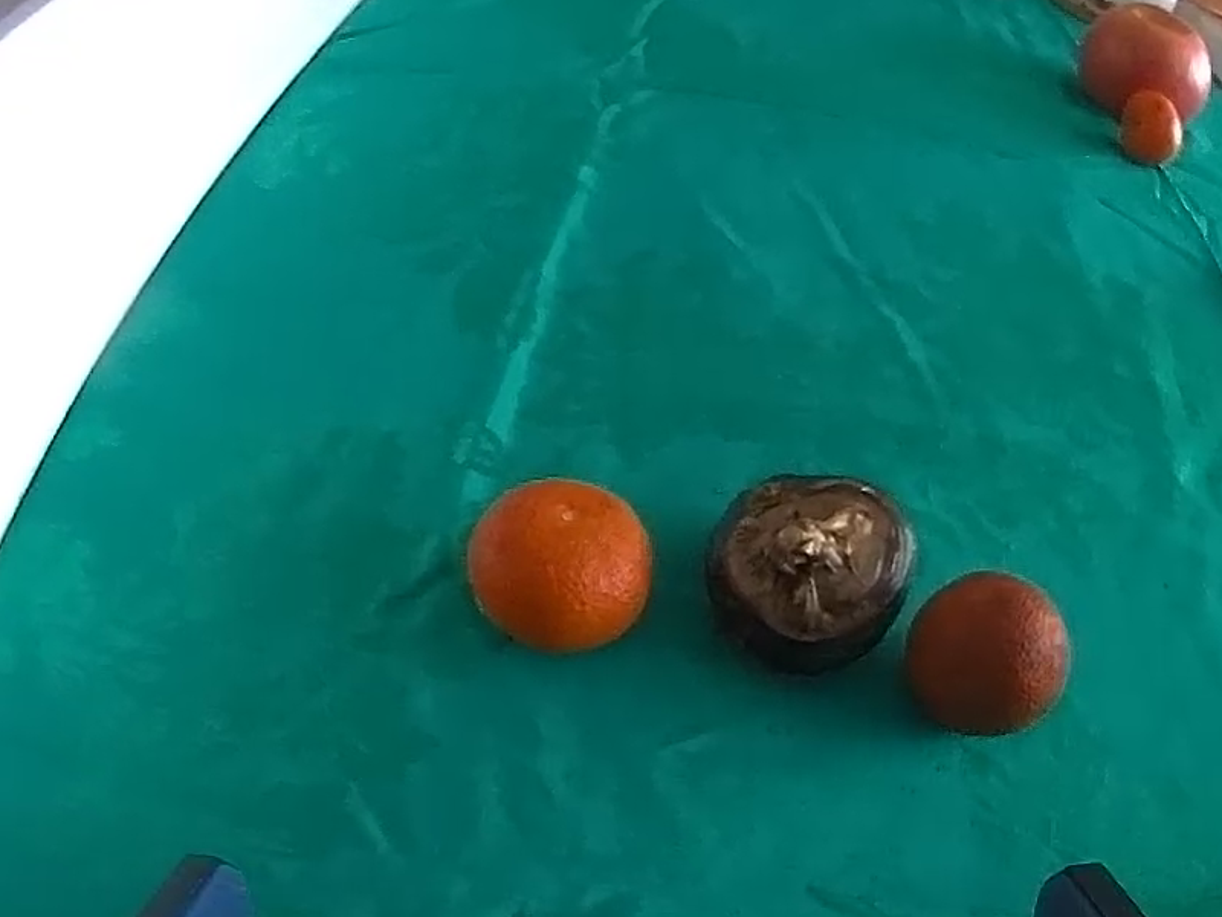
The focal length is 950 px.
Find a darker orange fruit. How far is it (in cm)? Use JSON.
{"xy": [984, 651], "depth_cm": 16.3}
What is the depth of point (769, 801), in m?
0.170
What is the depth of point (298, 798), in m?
0.164
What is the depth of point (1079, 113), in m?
0.365
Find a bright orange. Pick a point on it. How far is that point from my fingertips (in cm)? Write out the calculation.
Where the fingertips would meet: at (635, 842), depth ≈ 13.1 cm
Bright orange: at (559, 555), depth ≈ 16.9 cm
Forward = object depth - fingertip depth = 16.9 - 13.1 = 3.8 cm
Right of the fingertips ≈ -1.4 cm
Down from the fingertips ≈ -4.2 cm
Straight-line distance = √(forward² + right² + down²) = √(3.8² + (-1.4)² + (-4.2)²) = 5.8 cm
